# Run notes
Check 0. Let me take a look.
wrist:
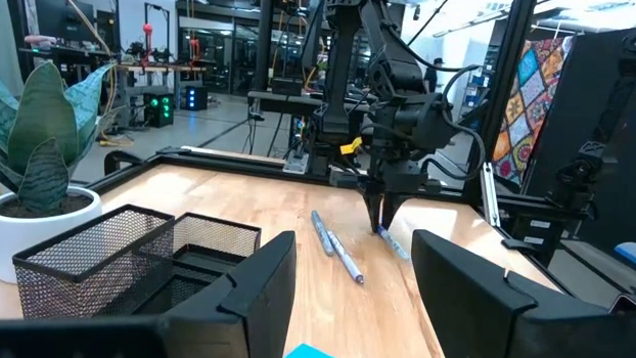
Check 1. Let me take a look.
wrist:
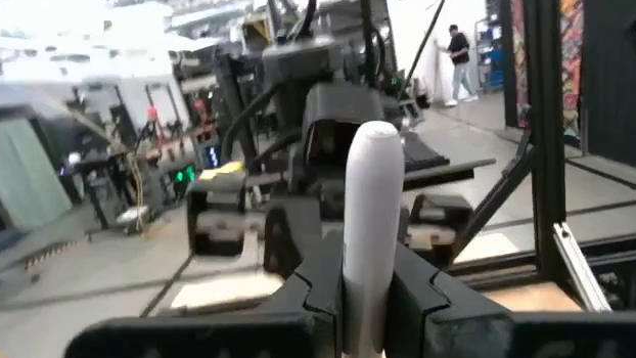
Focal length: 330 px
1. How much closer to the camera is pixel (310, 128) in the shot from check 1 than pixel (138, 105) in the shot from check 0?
162.2 inches.
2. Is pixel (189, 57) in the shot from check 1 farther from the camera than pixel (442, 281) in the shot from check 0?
Yes.
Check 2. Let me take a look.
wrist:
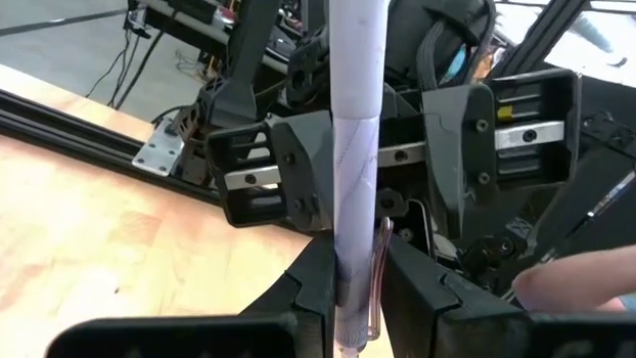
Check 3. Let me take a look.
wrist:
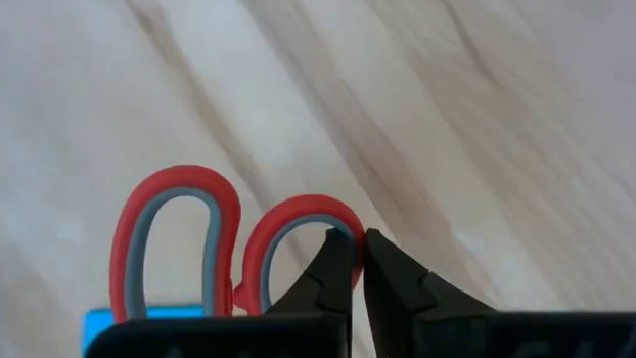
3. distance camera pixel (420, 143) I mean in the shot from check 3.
5.7 inches.
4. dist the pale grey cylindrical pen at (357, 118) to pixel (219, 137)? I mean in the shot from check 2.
4.8 inches.
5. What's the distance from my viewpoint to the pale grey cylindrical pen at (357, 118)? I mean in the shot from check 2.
3.0 inches.
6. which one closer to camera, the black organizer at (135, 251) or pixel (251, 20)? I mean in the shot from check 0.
The black organizer at (135, 251).
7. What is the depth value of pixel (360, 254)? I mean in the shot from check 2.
3.4 inches.
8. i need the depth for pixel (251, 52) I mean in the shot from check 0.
199.3 inches.
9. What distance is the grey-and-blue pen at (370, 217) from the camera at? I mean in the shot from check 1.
2.6 inches.
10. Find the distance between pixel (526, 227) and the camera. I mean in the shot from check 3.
5.6 inches.
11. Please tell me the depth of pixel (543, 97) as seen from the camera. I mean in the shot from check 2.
6.1 inches.
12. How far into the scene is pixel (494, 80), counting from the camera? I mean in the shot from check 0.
27.1 inches.
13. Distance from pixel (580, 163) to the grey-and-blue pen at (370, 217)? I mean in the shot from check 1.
146.1 inches.
